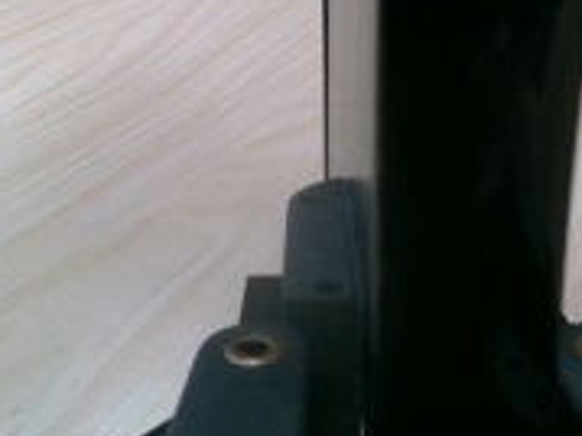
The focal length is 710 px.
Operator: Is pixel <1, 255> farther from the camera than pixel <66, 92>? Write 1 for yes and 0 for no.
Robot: 0
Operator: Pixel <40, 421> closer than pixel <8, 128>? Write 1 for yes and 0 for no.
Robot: 1
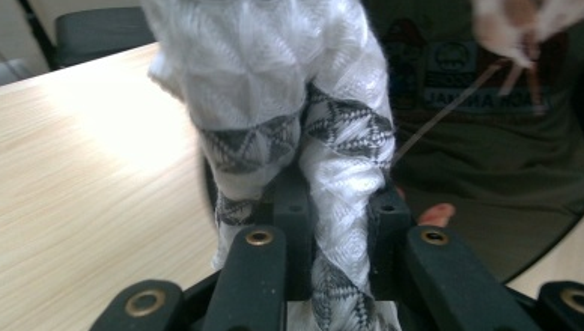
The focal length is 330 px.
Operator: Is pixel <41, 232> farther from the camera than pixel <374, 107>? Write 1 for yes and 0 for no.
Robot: 1
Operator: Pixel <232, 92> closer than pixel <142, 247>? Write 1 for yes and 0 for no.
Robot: 1
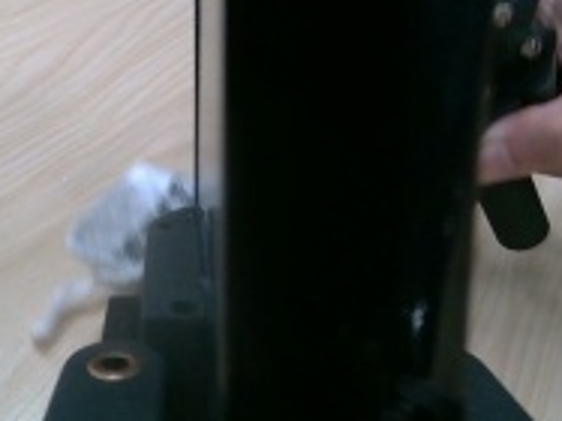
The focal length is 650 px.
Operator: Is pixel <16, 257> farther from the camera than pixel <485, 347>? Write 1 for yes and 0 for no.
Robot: 0
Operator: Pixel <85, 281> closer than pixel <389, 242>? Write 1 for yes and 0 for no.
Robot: 0
